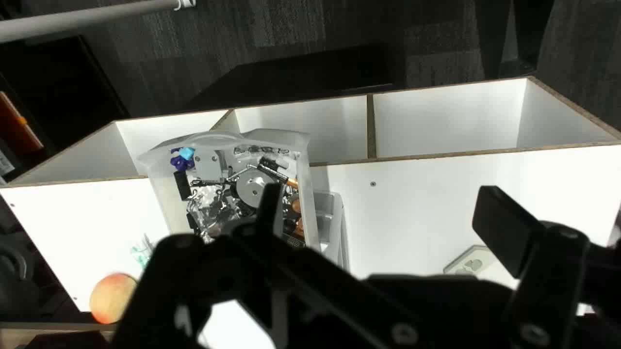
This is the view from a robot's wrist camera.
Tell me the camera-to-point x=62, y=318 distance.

about 1210 mm

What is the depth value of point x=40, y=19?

about 688 mm

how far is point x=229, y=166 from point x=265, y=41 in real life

about 929 mm

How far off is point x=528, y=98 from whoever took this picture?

about 668 mm

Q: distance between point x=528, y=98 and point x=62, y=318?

about 1501 mm

